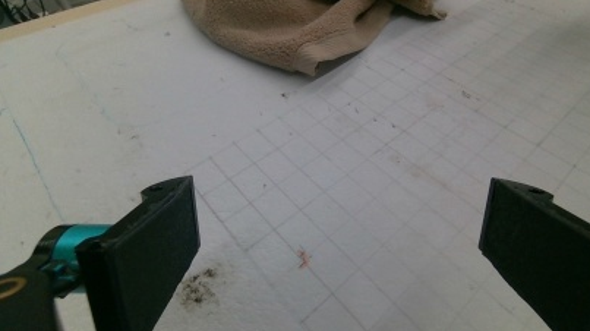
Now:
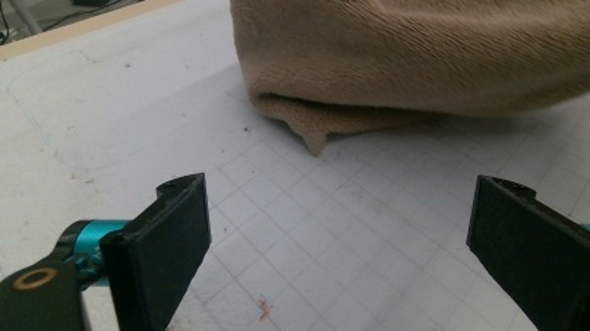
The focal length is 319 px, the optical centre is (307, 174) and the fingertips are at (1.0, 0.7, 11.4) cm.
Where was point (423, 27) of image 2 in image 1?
out of view
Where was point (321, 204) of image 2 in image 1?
[358, 166]
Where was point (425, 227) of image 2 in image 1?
[463, 192]
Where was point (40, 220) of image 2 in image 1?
[90, 169]
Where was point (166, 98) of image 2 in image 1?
[205, 65]
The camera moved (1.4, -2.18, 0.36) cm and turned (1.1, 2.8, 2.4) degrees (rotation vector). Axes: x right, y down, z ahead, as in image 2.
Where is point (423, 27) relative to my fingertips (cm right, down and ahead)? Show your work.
Match in image 1: out of view, so can't triangulate
Depth: about 16.6 cm
Right of the camera = (x - centre x) * depth / focal length = (423 - 307) * 16.6 / 319 = 6.0 cm
Down from the camera = (y - centre y) * depth / focal length = (27 - 174) * 16.6 / 319 = -7.6 cm
Offset = (right, down, depth) - fingertips = (6.0, -7.6, 16.6) - (1.0, 0.7, 11.4) = (5.0, -8.3, 5.2) cm
Between the fingers? no
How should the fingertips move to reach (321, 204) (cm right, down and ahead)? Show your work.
Match in image 1: (358, 166)
Lens distortion: small
With the camera's turn undone = (358, 166) rotated by (-1.1, -2.8, -2.4) degrees = (342, 170)
Disparity in y = 170 - 204 = -34 px
Pixels from centre = 170 - 174 = -4 px
Depth = (focal length * move down - pixels from centre * move ahead) / disparity = (319 * (-2.18) - (-4) * 0.36) / (-34) = (-695.42 - (-1.44)) / (-34) = -693.98 / (-34) = 20.4 cm
Right of the camera = (x - centre x) * depth / focal length = (321 - 307) * 20.4 / 319 = 0.9 cm
Down from the camera = (y - centre y) * depth / focal length = (204 - 174) * 20.4 / 319 = 1.9 cm
Offset = (right, down, depth) - fingertips = (0.9, 1.9, 20.4) - (1.0, 0.7, 11.4) = (-0.1, 1.2, 9.0) cm
Between the fingers? no
